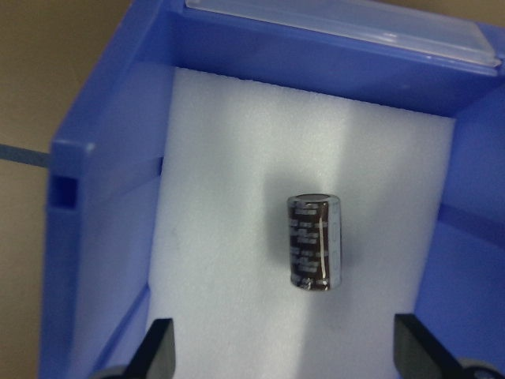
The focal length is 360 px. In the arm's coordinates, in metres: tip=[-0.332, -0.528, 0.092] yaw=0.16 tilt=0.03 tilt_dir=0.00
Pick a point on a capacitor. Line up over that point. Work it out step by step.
Capacitor: at (312, 212)
Where the gripper would land: (269, 266)
Gap right in the image ≈ 0.024 m
Gap up in the image ≈ 0.039 m
Image right, in the arm's axes = (cos(yaw), sin(yaw)) = (cos(0.16), sin(0.16)) = (0.987, 0.159)
Image up, in the arm's axes = (-sin(yaw), cos(yaw)) = (-0.159, 0.987)
Move = gap right · image right + gap up · image up = 0.024 · (0.987, 0.159) + 0.039 · (-0.159, 0.987) = (0.017, 0.042) m
New position = tip + move = (-0.332, -0.528) + (0.017, 0.042) = (-0.315, -0.486) m
Distance to move = √(0.017² + 0.042²) = 0.045 m
Lined up already (within 0.02 m)? 0.045 ≥ 0.02, so no
